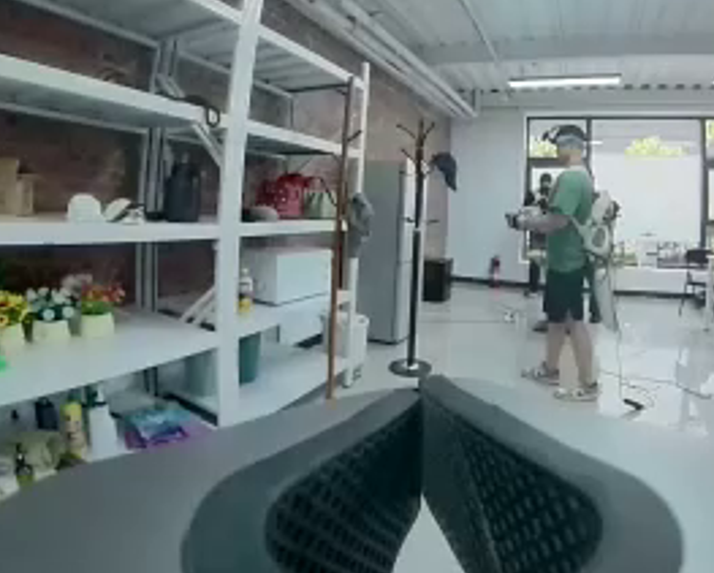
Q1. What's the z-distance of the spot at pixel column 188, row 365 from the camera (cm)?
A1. 193.7 centimeters

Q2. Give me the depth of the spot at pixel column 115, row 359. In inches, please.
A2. 49.9 inches

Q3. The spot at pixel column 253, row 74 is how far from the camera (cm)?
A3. 215.6 centimeters

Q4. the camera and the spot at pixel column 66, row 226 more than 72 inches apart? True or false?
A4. false

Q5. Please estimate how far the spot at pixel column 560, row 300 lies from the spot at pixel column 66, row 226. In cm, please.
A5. 241.3 centimeters

